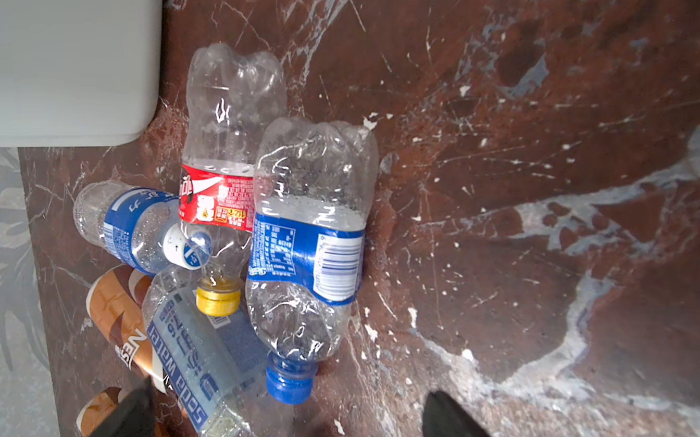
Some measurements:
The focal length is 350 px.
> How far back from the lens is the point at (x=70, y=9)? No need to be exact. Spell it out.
eight inches
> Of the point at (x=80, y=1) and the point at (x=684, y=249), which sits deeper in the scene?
the point at (x=80, y=1)
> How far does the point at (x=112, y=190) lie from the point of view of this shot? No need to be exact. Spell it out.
eleven inches
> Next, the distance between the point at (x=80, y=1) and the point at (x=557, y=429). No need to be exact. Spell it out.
fourteen inches
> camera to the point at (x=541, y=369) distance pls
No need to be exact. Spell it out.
seven inches
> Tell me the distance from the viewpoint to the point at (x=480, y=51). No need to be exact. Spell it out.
seven inches
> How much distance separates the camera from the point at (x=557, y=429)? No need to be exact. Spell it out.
seven inches
